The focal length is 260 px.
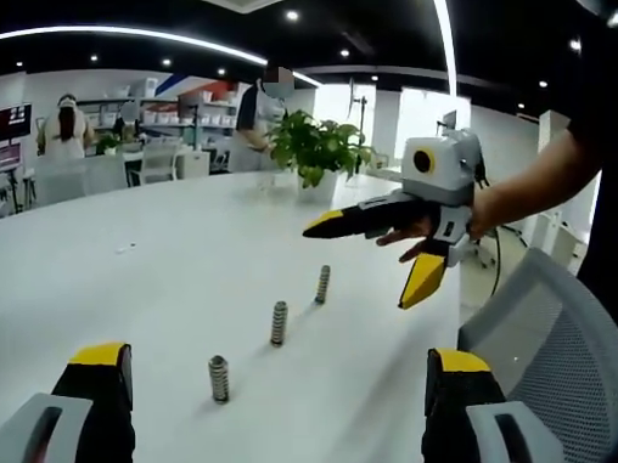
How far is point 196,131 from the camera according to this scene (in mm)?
3531

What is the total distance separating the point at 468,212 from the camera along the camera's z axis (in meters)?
0.222

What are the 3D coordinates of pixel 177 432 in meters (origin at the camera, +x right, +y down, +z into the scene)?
(-0.104, 0.168, 0.143)

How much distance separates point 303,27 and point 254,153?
11.119ft

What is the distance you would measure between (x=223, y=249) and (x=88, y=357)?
0.435m

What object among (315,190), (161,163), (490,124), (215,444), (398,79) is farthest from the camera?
(398,79)

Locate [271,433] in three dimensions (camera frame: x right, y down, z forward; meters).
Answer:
(-0.027, 0.169, 0.165)

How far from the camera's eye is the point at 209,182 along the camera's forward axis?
1124mm

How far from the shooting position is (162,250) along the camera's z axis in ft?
1.444

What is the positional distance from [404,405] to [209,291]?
297 millimetres

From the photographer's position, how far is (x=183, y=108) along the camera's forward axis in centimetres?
327.0

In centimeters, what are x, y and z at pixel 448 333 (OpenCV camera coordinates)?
(20.2, 14.4, 30.9)

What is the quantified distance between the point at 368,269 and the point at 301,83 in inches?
244.64

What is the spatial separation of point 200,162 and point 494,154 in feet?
17.017

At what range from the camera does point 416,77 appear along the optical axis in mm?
4359

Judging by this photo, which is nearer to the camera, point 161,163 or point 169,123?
point 161,163

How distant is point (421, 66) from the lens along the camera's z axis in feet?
13.020

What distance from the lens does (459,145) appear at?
0.707ft

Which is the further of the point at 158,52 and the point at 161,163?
the point at 158,52

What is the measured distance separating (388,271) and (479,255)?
3.208 m

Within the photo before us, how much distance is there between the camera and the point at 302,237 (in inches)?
23.45

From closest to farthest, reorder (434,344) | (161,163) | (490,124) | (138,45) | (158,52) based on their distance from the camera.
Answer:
(434,344)
(161,163)
(138,45)
(158,52)
(490,124)

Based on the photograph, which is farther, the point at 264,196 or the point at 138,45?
the point at 138,45
